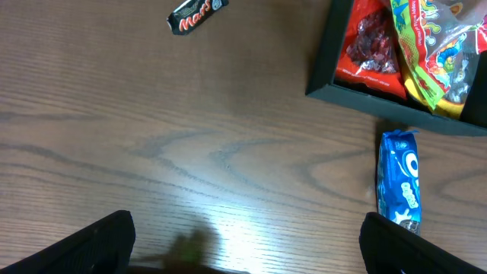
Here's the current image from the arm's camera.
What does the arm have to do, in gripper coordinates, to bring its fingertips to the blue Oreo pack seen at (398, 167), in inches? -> right: 7.4 inches, down: 3.6 inches, forward: 7.2 inches
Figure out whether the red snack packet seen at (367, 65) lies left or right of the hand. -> right
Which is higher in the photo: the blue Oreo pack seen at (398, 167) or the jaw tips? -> the blue Oreo pack seen at (398, 167)
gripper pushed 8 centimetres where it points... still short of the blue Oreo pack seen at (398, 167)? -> yes
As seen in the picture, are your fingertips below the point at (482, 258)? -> no
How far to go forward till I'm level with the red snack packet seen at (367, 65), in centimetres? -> 22.9 centimetres
